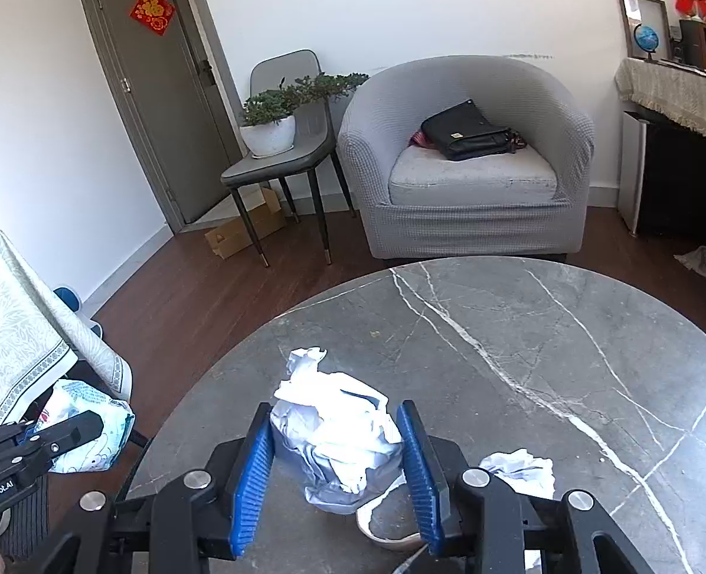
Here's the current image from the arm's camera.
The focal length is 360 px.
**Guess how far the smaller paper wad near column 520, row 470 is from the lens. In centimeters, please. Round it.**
~14 cm

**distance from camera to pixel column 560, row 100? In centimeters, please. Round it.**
~77 cm

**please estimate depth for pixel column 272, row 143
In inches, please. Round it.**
~51 in

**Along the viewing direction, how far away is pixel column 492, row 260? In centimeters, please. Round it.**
~33 cm

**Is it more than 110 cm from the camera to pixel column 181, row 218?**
Yes

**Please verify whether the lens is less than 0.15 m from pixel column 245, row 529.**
Yes

